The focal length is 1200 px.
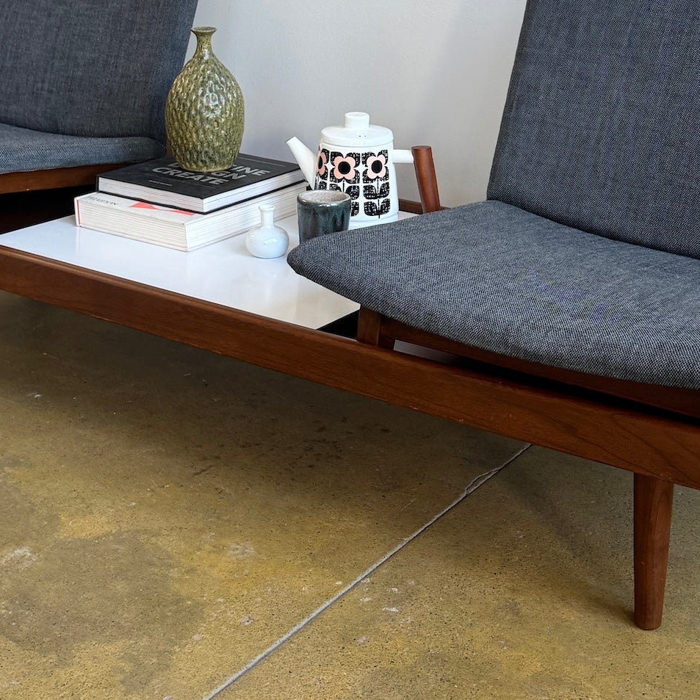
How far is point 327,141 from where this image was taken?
199 centimetres

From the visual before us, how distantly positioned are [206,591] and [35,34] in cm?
140

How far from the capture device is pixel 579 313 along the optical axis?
144 cm

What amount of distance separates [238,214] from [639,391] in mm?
916

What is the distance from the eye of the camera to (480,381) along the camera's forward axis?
4.83 ft

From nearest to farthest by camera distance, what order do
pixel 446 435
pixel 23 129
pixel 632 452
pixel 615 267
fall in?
pixel 632 452, pixel 615 267, pixel 446 435, pixel 23 129

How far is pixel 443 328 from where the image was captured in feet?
4.71

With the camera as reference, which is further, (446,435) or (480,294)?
(446,435)

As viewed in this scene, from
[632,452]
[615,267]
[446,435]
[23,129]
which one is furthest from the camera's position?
[23,129]

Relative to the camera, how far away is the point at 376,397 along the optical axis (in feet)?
5.17

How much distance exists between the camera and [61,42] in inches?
95.7

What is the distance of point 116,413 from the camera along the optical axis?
208 cm

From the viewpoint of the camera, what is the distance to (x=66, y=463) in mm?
1899

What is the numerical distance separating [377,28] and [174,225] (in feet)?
2.16

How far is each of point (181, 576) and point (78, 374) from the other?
72 centimetres

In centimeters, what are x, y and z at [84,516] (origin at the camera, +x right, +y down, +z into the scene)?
(-38, 23, 175)

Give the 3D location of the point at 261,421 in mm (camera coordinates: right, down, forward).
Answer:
(-150, 117, 2062)

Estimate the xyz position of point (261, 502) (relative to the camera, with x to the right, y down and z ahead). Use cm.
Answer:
(-13, 22, 180)

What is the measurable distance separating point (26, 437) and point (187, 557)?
470 mm

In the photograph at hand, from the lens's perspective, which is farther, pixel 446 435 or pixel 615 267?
pixel 446 435

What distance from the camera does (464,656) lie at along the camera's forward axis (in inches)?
57.7

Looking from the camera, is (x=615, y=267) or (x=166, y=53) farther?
(x=166, y=53)

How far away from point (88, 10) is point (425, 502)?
1.26m
